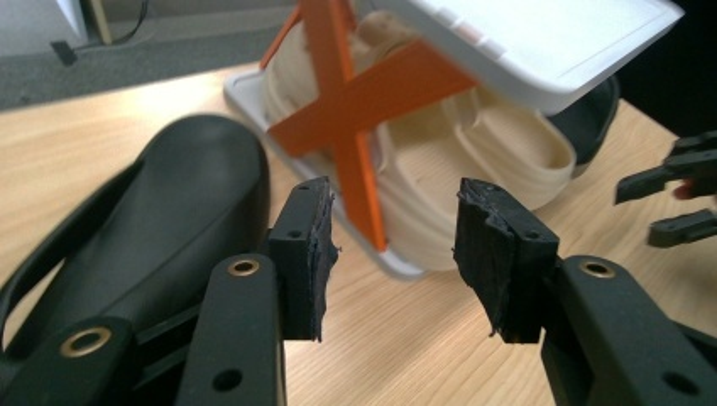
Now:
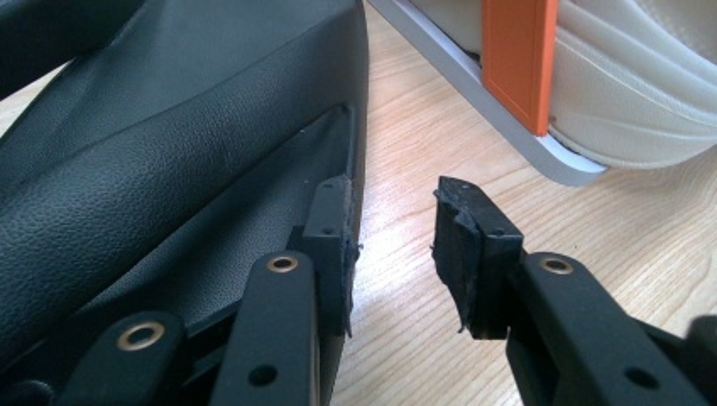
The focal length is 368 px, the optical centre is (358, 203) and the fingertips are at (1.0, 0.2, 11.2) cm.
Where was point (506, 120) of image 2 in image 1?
[362, 241]
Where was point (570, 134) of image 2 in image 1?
[400, 251]
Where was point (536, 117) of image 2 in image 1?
[376, 240]
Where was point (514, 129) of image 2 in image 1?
[367, 247]
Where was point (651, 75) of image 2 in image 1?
[427, 223]
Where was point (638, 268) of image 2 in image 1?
[444, 334]
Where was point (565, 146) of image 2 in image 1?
[398, 258]
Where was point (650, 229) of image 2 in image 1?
[455, 307]
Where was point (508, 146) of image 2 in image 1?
[365, 258]
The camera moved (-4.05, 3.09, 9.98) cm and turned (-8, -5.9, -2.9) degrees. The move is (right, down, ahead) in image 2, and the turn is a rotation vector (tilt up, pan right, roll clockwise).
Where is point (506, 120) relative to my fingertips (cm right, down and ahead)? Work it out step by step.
In image 1: (362, 241)
Lens distortion: small
With the camera's turn undone = (362, 241) rotated by (8, 5.9, 2.9) degrees = (399, 191)
Parallax in x = 399 - 506 = -107 px
Pixels from centre = 399 - 358 = 41 px
Depth = (focal length * move right - pixels from centre * move ahead) / parallax = (368 * (-4.05) - 41 * 9.98) / (-107) = (-1490.4 - 409.18) / (-107) = -1899.58 / (-107) = 17.8 cm
Right of the camera = (x - centre x) * depth / focal length = (506 - 358) * 17.8 / 368 = 7.2 cm
Down from the camera = (y - centre y) * depth / focal length = (120 - 203) * 17.8 / 368 = -4.0 cm
Offset = (right, down, depth) - fingertips = (7.2, -4.0, 17.8) - (1.0, 0.2, 11.2) = (6.2, -4.2, 6.6) cm
If I closed now, would that point be between the fingertips? no
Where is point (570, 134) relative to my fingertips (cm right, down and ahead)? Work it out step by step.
In image 1: (400, 251)
Lens distortion: small
With the camera's turn undone = (400, 251) rotated by (8, 5.9, 2.9) degrees = (437, 203)
Parallax in x = 437 - 570 = -133 px
Pixels from centre = 437 - 358 = 79 px
Depth = (focal length * move right - pixels from centre * move ahead) / parallax = (368 * (-4.05) - 79 * 9.98) / (-133) = (-1490.4 - 788.42) / (-133) = -2278.82 / (-133) = 17.1 cm
Right of the camera = (x - centre x) * depth / focal length = (570 - 358) * 17.1 / 368 = 9.9 cm
Down from the camera = (y - centre y) * depth / focal length = (134 - 203) * 17.1 / 368 = -3.2 cm
Offset = (right, down, depth) - fingertips = (9.9, -3.2, 17.1) - (1.0, 0.2, 11.2) = (8.9, -3.4, 5.9) cm
If I closed now, would that point be between the fingertips? no
